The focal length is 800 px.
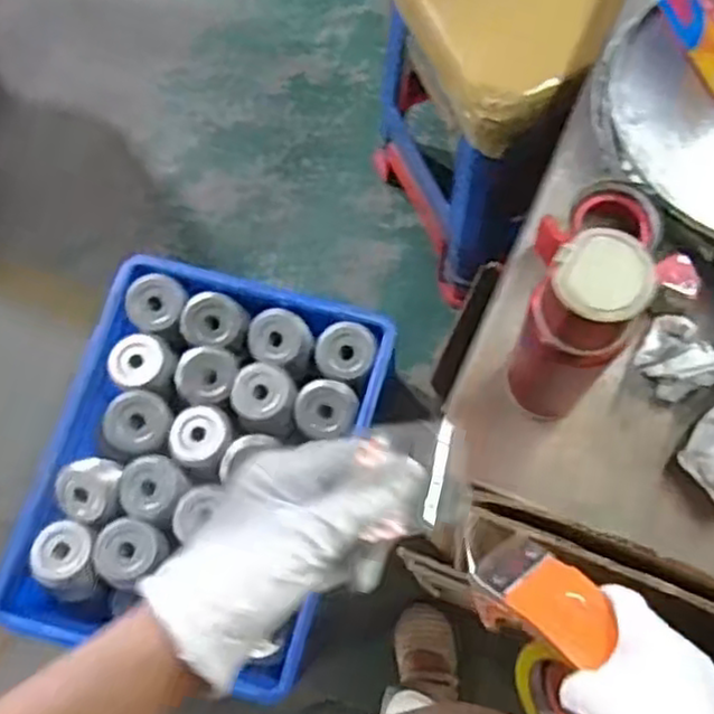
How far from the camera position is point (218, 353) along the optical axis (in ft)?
3.910

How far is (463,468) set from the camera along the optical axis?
27.26 inches

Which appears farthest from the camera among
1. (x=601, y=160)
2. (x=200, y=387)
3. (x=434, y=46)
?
(x=200, y=387)

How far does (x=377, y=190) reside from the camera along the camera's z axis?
1626mm

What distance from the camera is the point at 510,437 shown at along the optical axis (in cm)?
70.1

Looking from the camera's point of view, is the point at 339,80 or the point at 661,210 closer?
the point at 661,210

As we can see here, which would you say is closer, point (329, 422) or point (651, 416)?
point (651, 416)

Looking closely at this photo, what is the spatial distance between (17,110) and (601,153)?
1296 mm

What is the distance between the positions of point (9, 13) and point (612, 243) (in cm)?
171.7

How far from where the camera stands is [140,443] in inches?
45.83

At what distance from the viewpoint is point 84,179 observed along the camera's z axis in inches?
59.90

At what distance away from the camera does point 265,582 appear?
316 mm

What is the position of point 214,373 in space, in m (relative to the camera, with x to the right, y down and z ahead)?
(-0.205, 0.024, 1.181)

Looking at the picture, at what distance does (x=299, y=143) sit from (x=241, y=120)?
13.2 cm

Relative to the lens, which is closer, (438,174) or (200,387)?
(200,387)

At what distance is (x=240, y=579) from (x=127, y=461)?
90.4 cm

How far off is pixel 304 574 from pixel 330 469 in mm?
47

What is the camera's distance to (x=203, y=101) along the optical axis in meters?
1.702

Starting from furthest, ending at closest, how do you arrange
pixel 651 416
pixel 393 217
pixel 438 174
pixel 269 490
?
pixel 393 217 > pixel 438 174 > pixel 651 416 > pixel 269 490

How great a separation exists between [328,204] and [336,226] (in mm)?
54

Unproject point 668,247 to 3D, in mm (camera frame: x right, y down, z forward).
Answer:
(286, -100, 708)

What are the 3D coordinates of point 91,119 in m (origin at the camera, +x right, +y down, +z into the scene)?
(-0.487, -0.439, 1.521)

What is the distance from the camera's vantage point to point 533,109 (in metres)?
0.989
